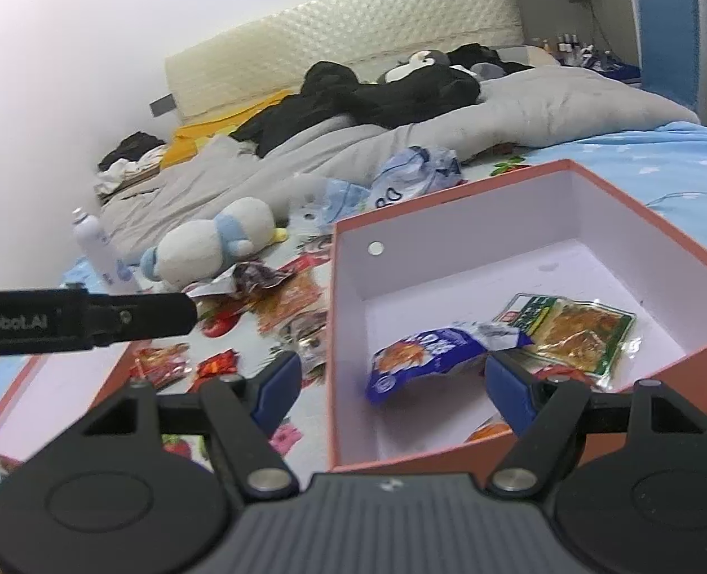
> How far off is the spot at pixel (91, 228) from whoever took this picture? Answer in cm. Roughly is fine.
61 cm
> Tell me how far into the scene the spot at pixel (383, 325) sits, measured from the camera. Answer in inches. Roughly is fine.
20 in
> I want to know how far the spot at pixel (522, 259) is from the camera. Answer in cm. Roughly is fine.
51 cm
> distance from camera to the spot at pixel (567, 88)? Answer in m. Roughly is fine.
0.80 m
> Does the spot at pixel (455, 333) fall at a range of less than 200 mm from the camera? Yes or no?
no
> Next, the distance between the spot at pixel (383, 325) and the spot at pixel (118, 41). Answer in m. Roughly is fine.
2.41 m
